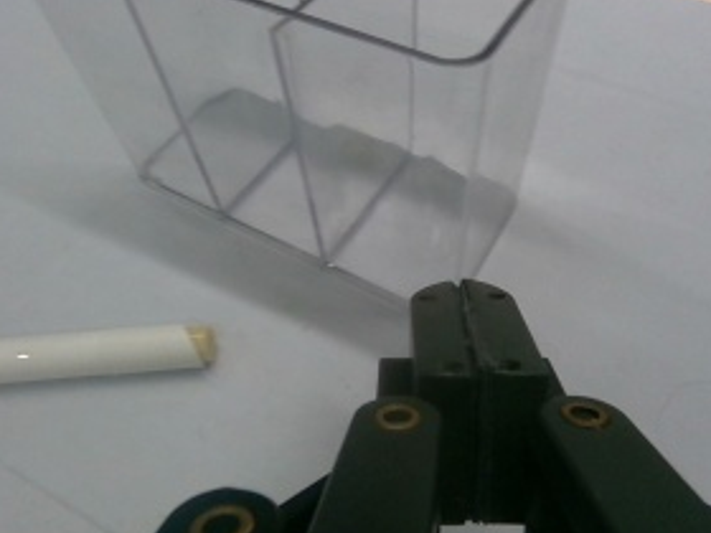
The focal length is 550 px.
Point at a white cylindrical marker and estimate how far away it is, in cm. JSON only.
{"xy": [148, 348], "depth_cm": 14.9}
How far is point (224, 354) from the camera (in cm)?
16.0
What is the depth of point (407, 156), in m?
0.120
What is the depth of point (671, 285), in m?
0.172
